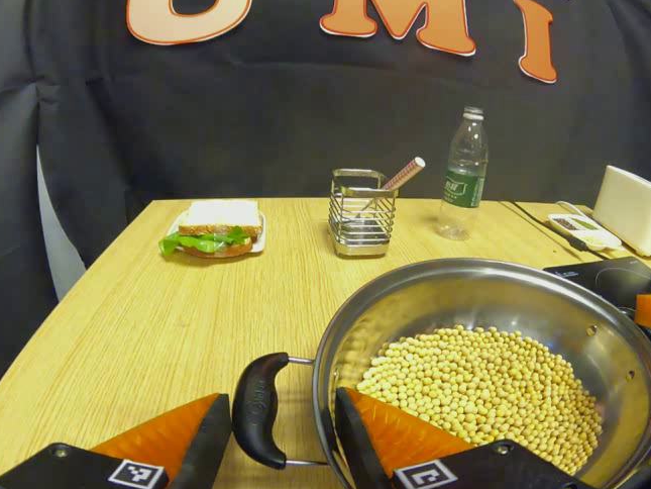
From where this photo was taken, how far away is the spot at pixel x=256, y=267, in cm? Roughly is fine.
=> about 39 cm
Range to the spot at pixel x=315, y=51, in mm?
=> about 533 mm
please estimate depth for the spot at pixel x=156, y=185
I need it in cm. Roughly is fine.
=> about 65 cm
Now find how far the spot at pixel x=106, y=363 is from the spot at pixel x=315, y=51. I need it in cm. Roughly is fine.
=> about 66 cm
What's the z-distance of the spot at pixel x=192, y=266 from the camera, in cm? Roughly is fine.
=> about 37 cm
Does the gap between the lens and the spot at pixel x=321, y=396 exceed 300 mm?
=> no
